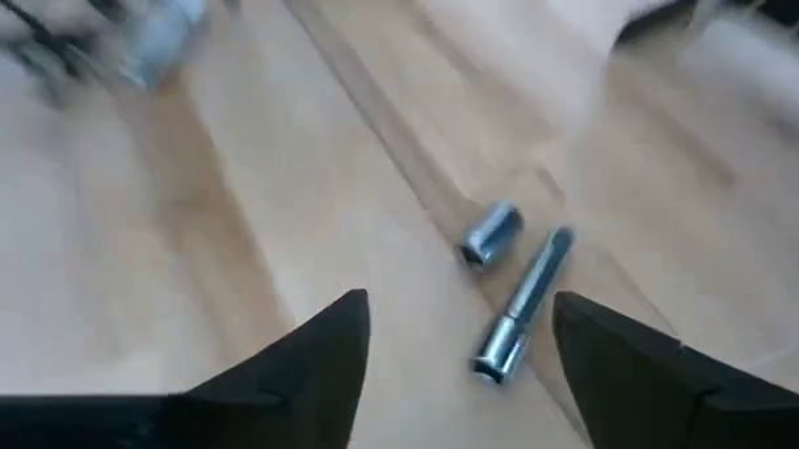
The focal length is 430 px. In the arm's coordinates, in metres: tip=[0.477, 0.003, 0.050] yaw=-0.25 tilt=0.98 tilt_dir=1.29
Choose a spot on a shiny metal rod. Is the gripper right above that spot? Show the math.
Shiny metal rod: pixel (503, 349)
Where the gripper would land: (448, 374)
Gap right in the picture ≈ 0.017 m
Gap up in the picture ≈ 0.004 m
Picture right, in the arm's axes = (cos(yaw), sin(yaw)) = (cos(-0.25), sin(-0.25)) = (0.969, -0.247)
Picture up, in the arm's axes = (-sin(yaw), cos(yaw)) = (0.247, 0.969)
Move = gap right * picture right + gap up * picture up = 0.017 * (0.969, -0.247) + 0.004 * (0.247, 0.969) = (0.017, 0.000) m
Target = tip + move = (0.477, 0.003) + (0.017, 0.000) = (0.494, 0.003) m
Length of the move = sqrt(0.017^2 + 0.000^2) = 0.017 m
Lined up (within 0.02 m)? 0.017 < 0.02, so yes
